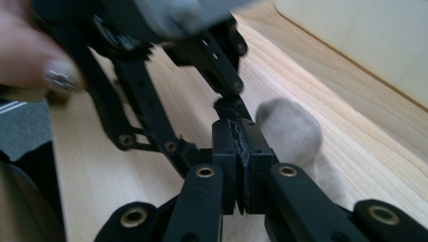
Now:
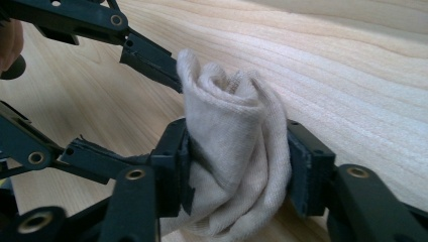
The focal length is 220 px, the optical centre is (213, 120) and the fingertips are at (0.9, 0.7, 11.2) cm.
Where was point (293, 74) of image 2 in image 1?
[351, 161]
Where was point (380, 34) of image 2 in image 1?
[421, 160]
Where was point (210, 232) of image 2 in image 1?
out of view
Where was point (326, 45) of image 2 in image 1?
[380, 150]
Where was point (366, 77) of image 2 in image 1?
[407, 189]
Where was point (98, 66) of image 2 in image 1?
[170, 71]
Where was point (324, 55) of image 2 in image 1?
[377, 158]
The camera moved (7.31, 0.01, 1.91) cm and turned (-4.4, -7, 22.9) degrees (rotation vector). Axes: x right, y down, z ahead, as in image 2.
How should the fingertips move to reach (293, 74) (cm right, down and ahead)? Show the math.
In image 1: (351, 161)
Lens distortion: small
Without the rotation = (351, 161) rotated by (4.4, 7, -22.9) degrees = (393, 80)
Disparity in x = 393 - 293 = 100 px
Pixels from centre = 393 - 213 = 180 px
Depth = (focal length * move right - pixels from centre * move ahead) / disparity = (220 * 7.31 - 180 * 1.91) / 100 = (1608.2 - 343.8) / 100 = 1264.4 / 100 = 12.6 cm
Right of the camera = (x - centre x) * depth / focal length = (293 - 213) * 12.6 / 220 = 4.6 cm
Down from the camera = (y - centre y) * depth / focal length = (74 - 120) * 12.6 / 220 = -2.6 cm
From the fingertips = (right, down, depth) - fingertips = (4.6, -2.6, 12.6) - (0.9, 0.7, 11.2) = (3.7, -3.3, 1.4) cm
Between the fingers? no
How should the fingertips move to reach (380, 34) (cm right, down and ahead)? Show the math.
In image 1: (421, 160)
Lens distortion: small
Without the rotation = (421, 160) rotated by (4.4, 7, -22.9) degrees = (475, 46)
Disparity in x = 475 - 380 = 95 px
Pixels from centre = 475 - 213 = 262 px
Depth = (focal length * move right - pixels from centre * move ahead) / disparity = (220 * 7.31 - 262 * 1.91) / 95 = (1608.2 - 500.42) / 95 = 1107.78 / 95 = 11.7 cm
Right of the camera = (x - centre x) * depth / focal length = (380 - 213) * 11.7 / 220 = 8.9 cm
Down from the camera = (y - centre y) * depth / focal length = (34 - 120) * 11.7 / 220 = -4.6 cm
From the fingertips = (right, down, depth) - fingertips = (8.9, -4.6, 11.7) - (0.9, 0.7, 11.2) = (8.0, -5.3, 0.5) cm
Between the fingers? no
